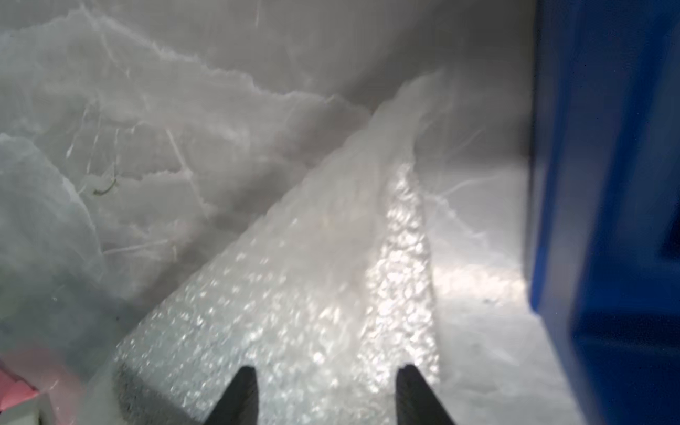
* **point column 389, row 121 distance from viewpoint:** 5.3in
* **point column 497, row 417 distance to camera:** 6.7in
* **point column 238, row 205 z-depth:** 6.6in
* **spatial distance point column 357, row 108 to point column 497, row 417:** 5.6in
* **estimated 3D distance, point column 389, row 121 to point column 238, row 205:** 3.2in
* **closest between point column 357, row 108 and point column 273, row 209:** point column 357, row 108
